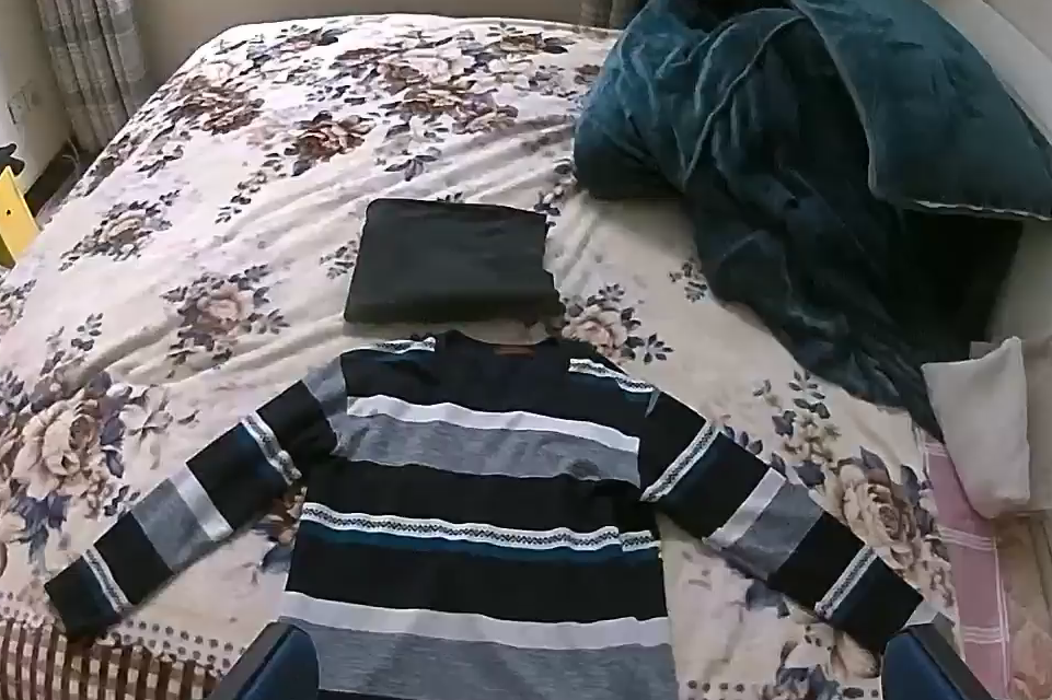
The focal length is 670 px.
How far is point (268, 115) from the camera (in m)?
1.104
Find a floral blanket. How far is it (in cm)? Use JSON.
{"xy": [188, 281], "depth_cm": 85.0}
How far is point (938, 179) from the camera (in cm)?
79.1
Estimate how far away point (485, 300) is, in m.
0.846
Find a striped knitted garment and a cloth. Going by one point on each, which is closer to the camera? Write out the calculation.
Striped knitted garment: at (547, 621), depth ~ 59.6 cm
Cloth: at (431, 261), depth ~ 88.0 cm
Comparison: 59.6 < 88.0
Closer to the camera: striped knitted garment
